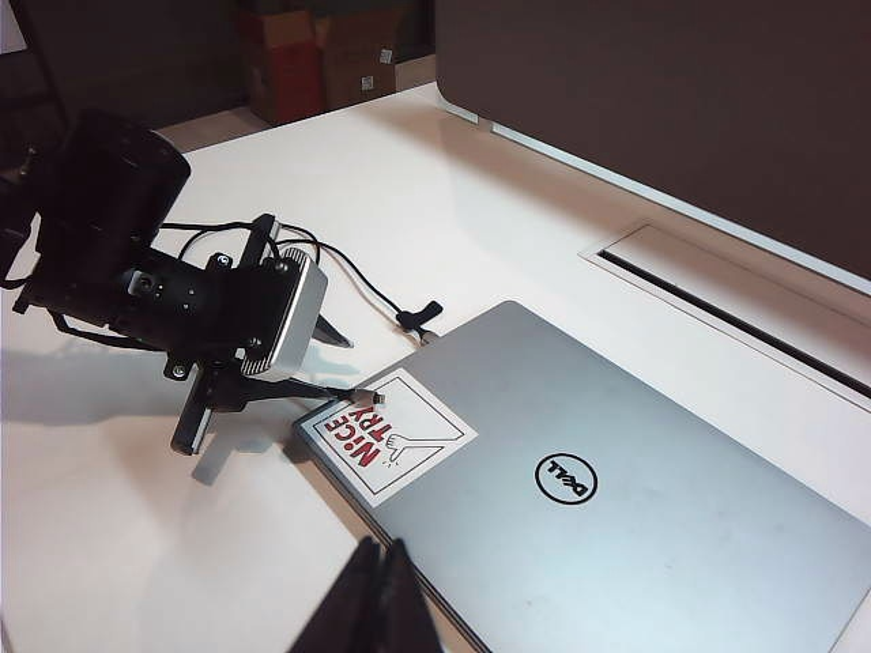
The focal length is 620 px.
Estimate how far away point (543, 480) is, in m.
0.404
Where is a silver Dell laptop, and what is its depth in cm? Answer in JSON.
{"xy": [569, 510], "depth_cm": 38.7}
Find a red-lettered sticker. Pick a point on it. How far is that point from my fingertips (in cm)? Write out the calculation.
Where the fingertips would meet: pixel (385, 565), depth: about 9.6 cm
Red-lettered sticker: pixel (383, 445), depth: about 42.5 cm
Forward = object depth - fingertip depth = 42.5 - 9.6 = 32.9 cm
Right of the fingertips: about -3.2 cm
Down from the fingertips: about 4.6 cm
Total distance = sqrt(forward^2 + right^2 + down^2) = sqrt(32.9^2 + (-3.2)^2 + 4.6^2) = 33.4 cm
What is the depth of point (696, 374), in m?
0.511
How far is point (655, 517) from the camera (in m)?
0.384
